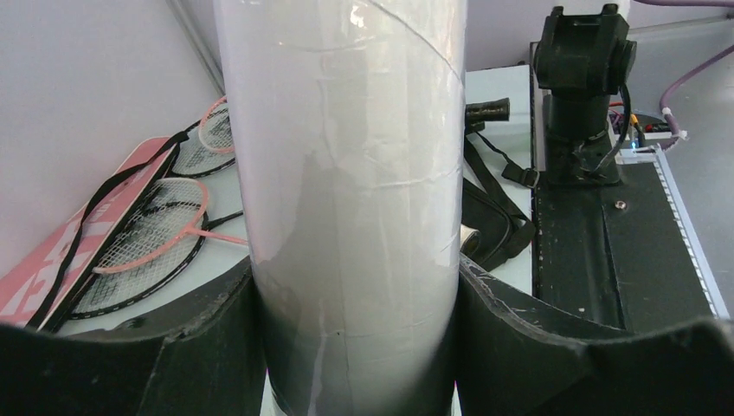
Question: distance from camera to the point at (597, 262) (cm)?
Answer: 33.6 cm

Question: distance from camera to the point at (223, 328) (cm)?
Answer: 8.2 cm

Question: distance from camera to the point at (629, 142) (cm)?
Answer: 43.7 cm

